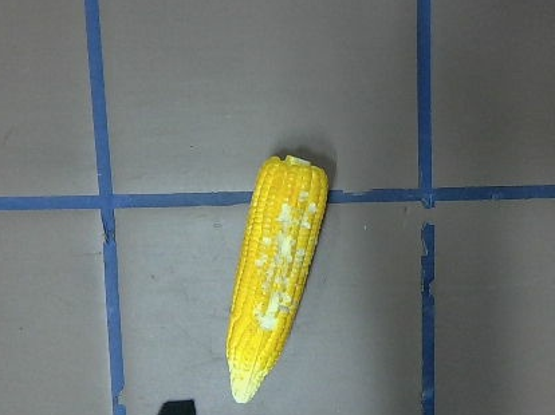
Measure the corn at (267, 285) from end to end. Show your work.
Actual size ≈ 18.4 cm
Edge pixels: (238, 402), (299, 159)
Size in pixels = √((299 − 238)² + (402 − 159)²) = 251 px
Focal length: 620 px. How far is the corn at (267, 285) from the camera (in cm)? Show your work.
Depth = focal length × actual size ÷ size in pixels = 620 × 18.4 ÷ 251 = 45.5 cm
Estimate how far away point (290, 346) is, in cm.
47.9
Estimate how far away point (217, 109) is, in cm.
45.7
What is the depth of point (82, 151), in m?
0.46
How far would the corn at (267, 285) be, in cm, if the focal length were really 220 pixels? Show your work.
Depth = focal length × actual size ÷ size in pixels = 220 × 18.4 ÷ 251 = 16.1 cm
